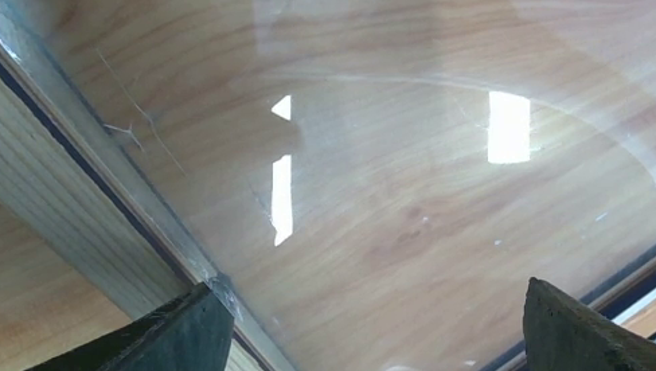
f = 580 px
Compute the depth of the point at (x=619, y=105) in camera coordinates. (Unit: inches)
8.7 inches

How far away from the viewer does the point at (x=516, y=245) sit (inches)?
9.8 inches

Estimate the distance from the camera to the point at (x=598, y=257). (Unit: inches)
11.8 inches

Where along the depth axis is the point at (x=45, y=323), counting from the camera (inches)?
6.1 inches

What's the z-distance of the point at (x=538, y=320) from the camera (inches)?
5.0 inches

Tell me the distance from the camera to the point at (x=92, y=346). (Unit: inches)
3.9 inches

